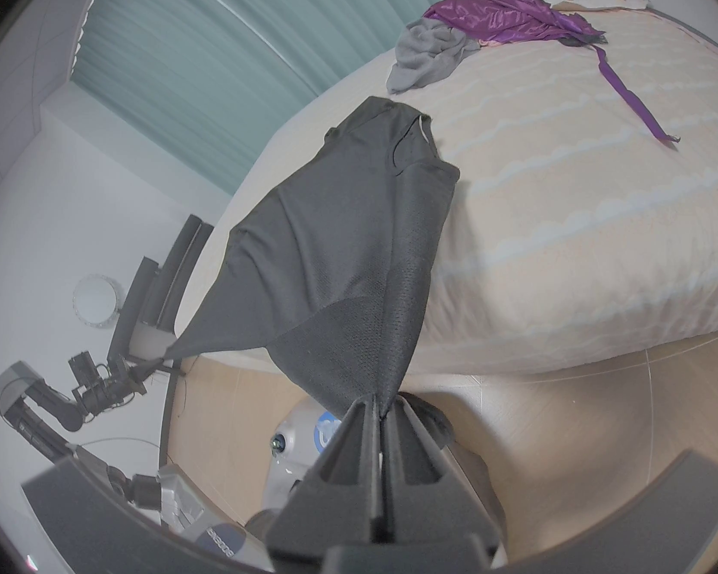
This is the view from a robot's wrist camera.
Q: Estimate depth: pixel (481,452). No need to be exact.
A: 38 centimetres.
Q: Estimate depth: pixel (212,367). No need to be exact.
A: 141 centimetres.
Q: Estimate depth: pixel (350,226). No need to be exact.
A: 26 centimetres.
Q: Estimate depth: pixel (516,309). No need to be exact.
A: 14 centimetres.
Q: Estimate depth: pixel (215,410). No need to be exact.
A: 117 centimetres.
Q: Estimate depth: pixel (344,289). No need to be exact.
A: 23 centimetres.
